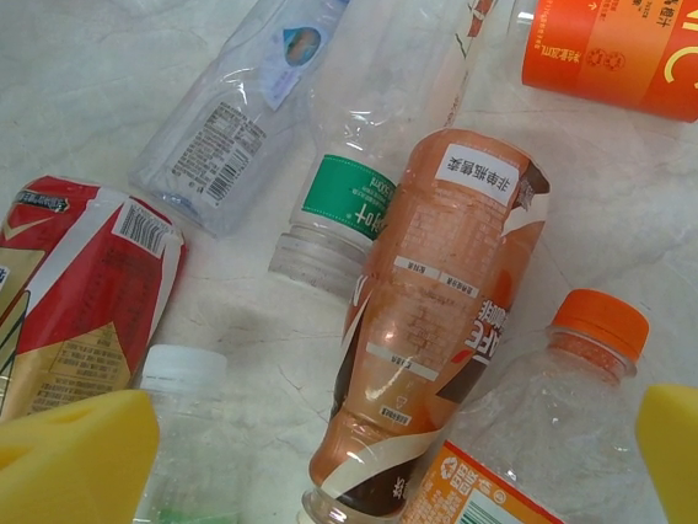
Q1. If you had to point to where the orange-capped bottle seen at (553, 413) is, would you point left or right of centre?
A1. right

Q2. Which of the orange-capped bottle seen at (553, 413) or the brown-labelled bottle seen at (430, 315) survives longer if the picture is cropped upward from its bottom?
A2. the brown-labelled bottle

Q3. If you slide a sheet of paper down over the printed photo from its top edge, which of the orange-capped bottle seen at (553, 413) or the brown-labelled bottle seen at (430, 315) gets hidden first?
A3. the brown-labelled bottle

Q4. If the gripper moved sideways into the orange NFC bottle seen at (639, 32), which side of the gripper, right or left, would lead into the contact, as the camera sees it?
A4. right

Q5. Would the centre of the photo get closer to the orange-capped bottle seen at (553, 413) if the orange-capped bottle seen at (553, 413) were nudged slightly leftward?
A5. yes

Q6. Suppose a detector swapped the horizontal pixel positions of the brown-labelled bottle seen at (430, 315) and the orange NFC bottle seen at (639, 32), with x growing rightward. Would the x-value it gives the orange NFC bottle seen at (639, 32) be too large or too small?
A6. too small

